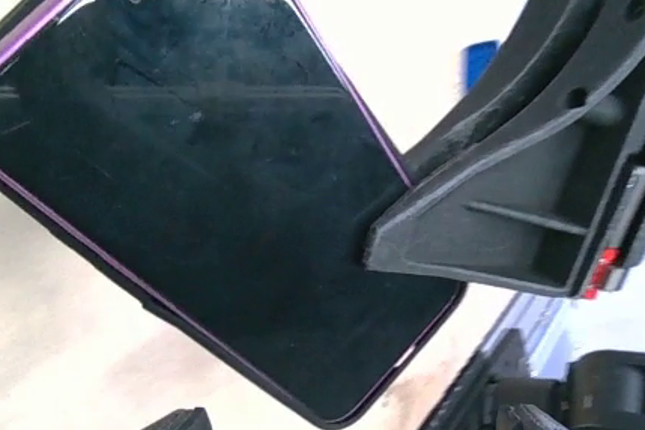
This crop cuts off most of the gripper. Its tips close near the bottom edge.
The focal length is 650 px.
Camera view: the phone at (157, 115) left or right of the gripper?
left
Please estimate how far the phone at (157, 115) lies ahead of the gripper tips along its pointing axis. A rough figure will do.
4 cm
